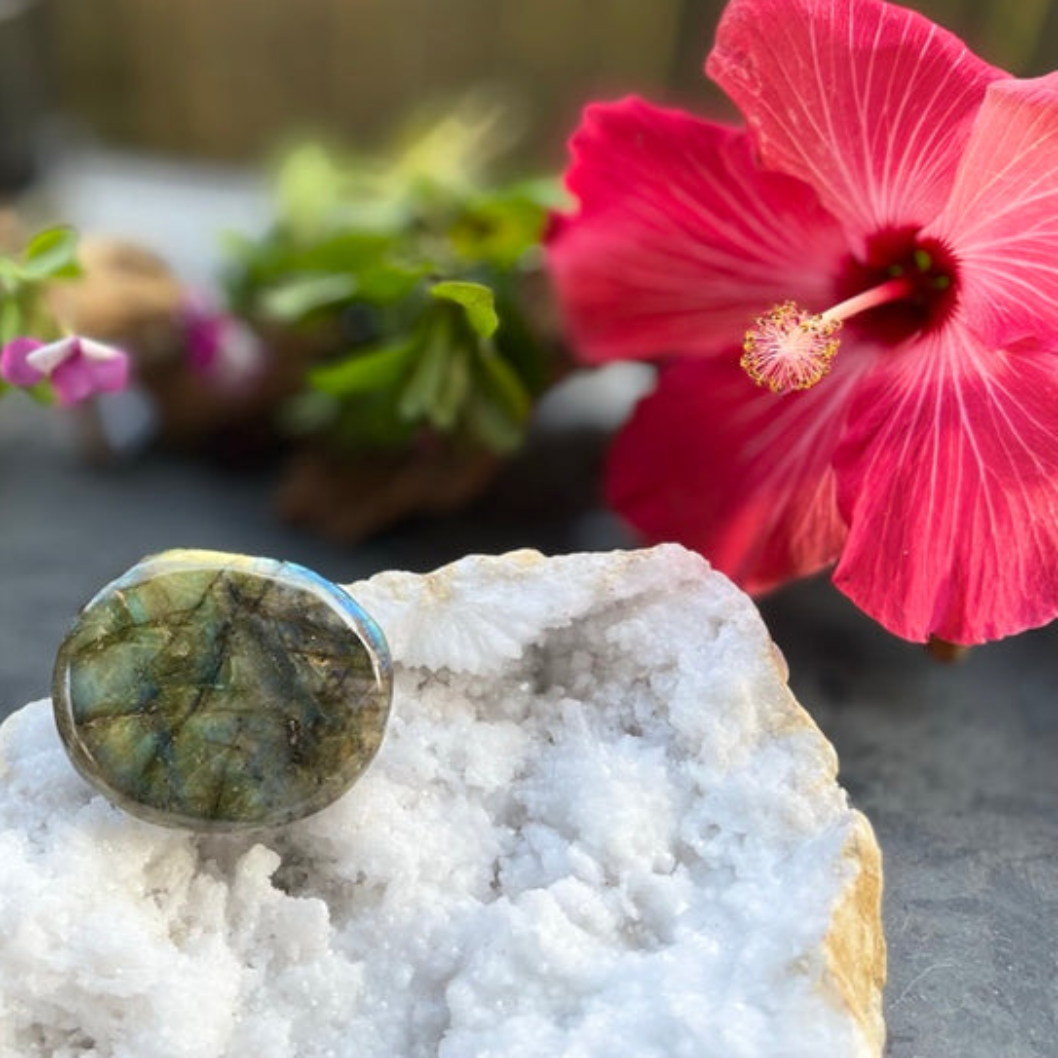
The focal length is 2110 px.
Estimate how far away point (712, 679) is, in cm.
35.8
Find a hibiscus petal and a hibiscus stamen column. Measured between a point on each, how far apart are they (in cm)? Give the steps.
Hibiscus petal: pixel (680, 234), depth ≈ 40.4 cm
Hibiscus stamen column: pixel (817, 338), depth ≈ 37.4 cm
Difference across the image ≈ 2.8 cm
Depth difference = 40.4 - 37.4 = 3.0 cm
Distance = √(difference across the image² + depth difference²) = √(2.8² + 3.0²) = 4.1 cm
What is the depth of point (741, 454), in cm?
40.3
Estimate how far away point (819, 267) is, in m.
0.40
